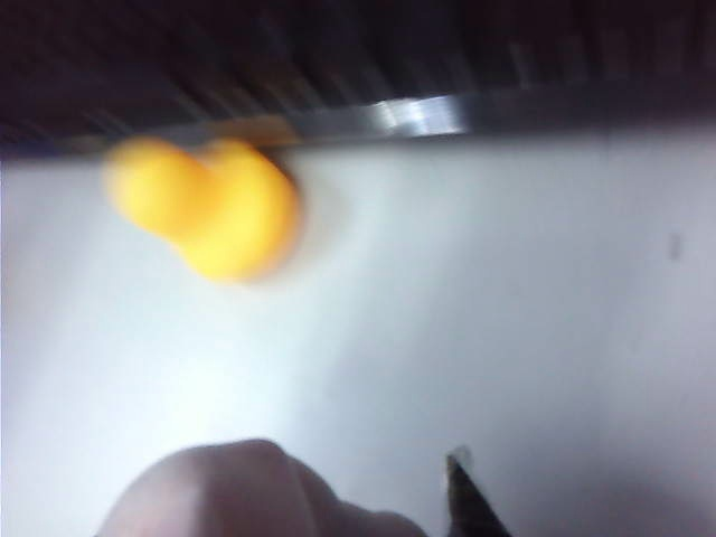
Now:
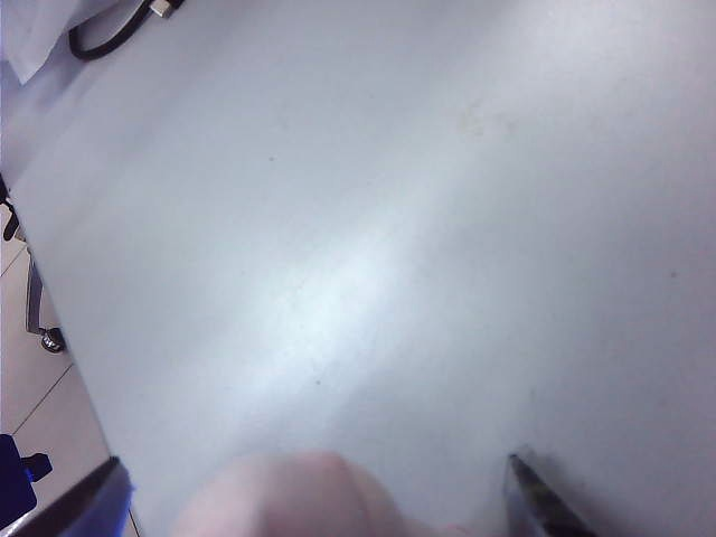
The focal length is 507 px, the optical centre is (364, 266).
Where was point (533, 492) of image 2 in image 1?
on the gripper
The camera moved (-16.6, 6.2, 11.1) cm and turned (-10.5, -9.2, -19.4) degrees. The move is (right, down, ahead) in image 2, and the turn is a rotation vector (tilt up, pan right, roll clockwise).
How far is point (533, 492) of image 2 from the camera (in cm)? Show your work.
Same point in image 1: it moves with the camera, so can't triangulate
Depth by eye ≈ 8.8 cm
